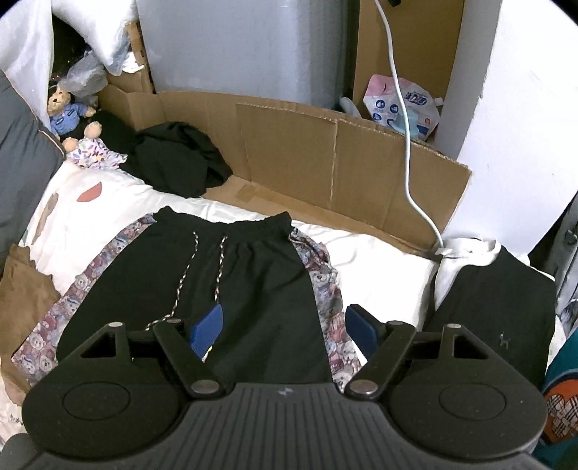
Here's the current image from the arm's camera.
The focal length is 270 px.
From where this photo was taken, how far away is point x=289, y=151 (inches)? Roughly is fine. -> Approx. 20 inches.
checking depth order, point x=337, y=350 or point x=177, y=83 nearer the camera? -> Point x=337, y=350.
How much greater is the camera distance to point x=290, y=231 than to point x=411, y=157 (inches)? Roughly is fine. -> Approx. 4 inches.
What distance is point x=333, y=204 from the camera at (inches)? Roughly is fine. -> Approx. 22 inches.
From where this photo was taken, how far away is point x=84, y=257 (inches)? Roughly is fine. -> Approx. 20 inches.
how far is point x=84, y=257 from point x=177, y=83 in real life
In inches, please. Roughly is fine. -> Approx. 19 inches.
